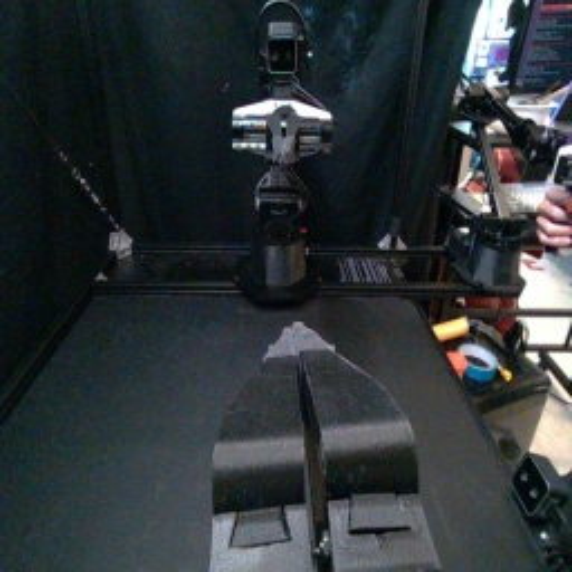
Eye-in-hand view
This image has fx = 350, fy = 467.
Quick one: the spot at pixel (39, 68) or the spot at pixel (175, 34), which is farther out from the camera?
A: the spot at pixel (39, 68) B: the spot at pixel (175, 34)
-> B
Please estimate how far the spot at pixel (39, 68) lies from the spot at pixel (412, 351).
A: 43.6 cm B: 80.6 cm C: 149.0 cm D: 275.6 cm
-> B
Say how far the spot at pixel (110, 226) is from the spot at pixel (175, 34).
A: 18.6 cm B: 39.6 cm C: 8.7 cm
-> B
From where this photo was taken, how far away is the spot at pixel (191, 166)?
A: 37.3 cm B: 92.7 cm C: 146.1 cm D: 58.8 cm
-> B
